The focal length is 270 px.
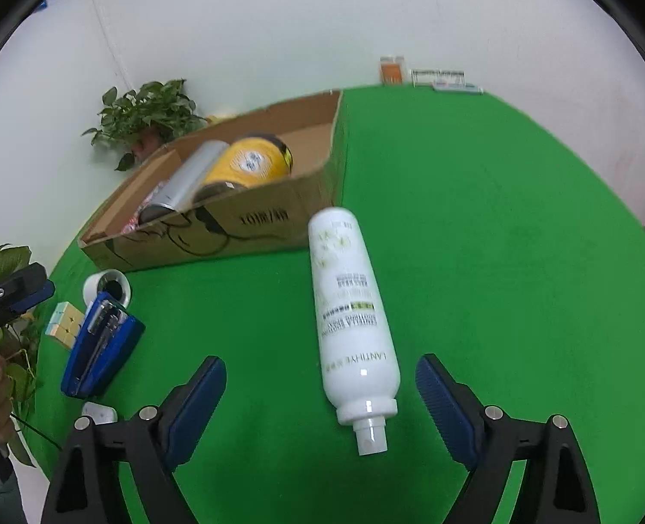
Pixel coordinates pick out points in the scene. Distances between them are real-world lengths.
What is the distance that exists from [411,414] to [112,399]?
0.309m

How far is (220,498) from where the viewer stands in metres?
0.128

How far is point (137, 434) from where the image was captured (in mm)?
50

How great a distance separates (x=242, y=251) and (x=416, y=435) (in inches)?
9.23

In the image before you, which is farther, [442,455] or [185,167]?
[185,167]

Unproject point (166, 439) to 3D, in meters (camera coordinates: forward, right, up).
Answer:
(0.053, -0.045, -0.050)

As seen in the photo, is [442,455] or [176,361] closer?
[442,455]

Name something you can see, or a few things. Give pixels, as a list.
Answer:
- white spray bottle (347, 304)

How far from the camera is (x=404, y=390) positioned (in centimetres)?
15.4

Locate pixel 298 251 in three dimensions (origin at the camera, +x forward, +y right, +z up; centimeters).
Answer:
(25.8, -2.3, 1.1)

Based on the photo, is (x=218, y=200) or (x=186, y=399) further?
(x=218, y=200)

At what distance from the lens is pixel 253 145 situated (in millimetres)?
287

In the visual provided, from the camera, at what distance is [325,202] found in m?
0.234

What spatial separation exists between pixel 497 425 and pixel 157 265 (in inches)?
15.13

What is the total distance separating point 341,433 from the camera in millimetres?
148

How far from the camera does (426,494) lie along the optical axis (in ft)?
0.342

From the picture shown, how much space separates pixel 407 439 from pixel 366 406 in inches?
1.79

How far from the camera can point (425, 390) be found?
9.5 centimetres
